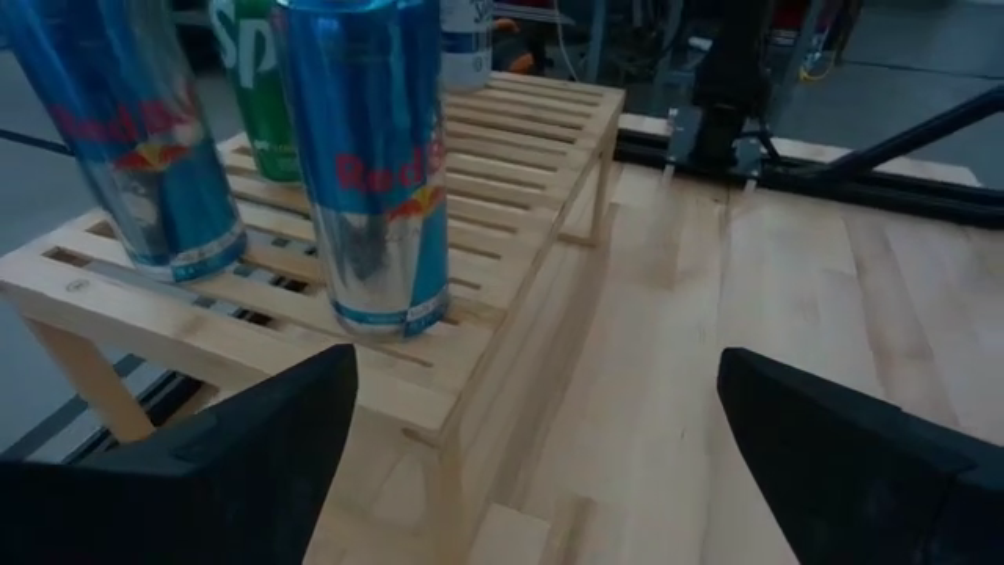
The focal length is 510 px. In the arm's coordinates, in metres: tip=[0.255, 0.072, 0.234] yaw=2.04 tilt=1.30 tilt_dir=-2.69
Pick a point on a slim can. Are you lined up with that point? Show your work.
Slim can: at (99, 54)
Spot straight below the gripper: below the image
Offset right in the image ≈ -0.153 m
Offset up in the image ≈ 0.112 m
Image right, in the arm's axes = (cos(yaw), sin(yaw)) = (cos(2.04), sin(2.04)) = (-0.452, 0.892)
Image up, in the arm's axes = (-sin(yaw), cos(yaw)) = (-0.892, -0.452)
Move = offset right × image right + offset up × image up = -0.153 × (-0.452, 0.892) + 0.112 × (-0.892, -0.452) = (-0.031, -0.187) m
Target = tip + move = (0.255, 0.072) + (-0.031, -0.187) = (0.224, -0.115) m
Distance to move = √((-0.031)² + (-0.187)²) = 0.190 m
Lined up (within 0.02 m)? 0.190 ≥ 0.02, so no
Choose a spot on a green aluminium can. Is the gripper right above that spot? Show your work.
Green aluminium can: at (245, 41)
Spot straight below the gripper: below the image
Offset right in the image ≈ -0.138 m
Offset up in the image ≈ 0.196 m
Image right, in the arm's axes = (cos(yaw), sin(yaw)) = (cos(2.04), sin(2.04)) = (-0.452, 0.892)
Image up, in the arm's axes = (-sin(yaw), cos(yaw)) = (-0.892, -0.452)
Move = offset right × image right + offset up × image up = -0.138 × (-0.452, 0.892) + 0.196 × (-0.892, -0.452) = (-0.112, -0.212) m
Target = tip + move = (0.255, 0.072) + (-0.112, -0.212) = (0.143, -0.140) m
Distance to move = √((-0.112)² + (-0.212)²) = 0.240 m
Lined up (within 0.02 m)? 0.240 ≥ 0.02, so no
